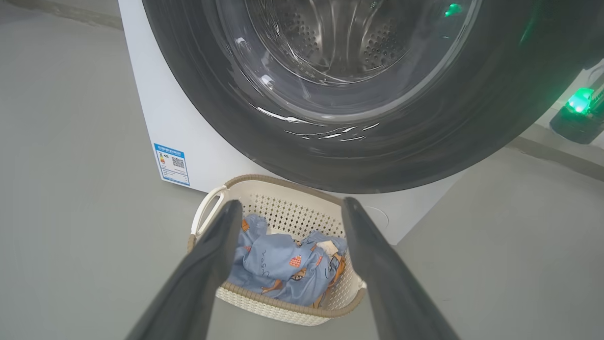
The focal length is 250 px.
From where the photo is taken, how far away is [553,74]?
9.31 inches

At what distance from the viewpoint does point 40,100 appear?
67.4 cm

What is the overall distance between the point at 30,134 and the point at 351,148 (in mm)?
792

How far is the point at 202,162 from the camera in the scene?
1.642ft

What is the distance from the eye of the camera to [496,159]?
96.4 cm

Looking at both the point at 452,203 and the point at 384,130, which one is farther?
the point at 452,203

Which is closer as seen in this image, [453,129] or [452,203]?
[453,129]

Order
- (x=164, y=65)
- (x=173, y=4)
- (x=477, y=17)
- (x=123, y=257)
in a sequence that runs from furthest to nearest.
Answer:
(x=123, y=257)
(x=164, y=65)
(x=173, y=4)
(x=477, y=17)

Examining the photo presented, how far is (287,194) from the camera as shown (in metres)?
0.51

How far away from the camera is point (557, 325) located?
531 mm

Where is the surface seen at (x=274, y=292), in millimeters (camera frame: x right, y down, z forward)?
(-45, 201, 419)

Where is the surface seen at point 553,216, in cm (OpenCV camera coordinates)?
(80.4, 15.0, 78.9)

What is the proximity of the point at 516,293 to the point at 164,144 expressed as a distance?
826mm

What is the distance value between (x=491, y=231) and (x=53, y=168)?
110.7 centimetres

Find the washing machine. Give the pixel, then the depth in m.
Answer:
[144,94], 0.412 m

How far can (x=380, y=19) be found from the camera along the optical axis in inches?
12.58

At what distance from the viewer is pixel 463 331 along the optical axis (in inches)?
19.14

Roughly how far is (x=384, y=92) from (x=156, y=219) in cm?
49.5
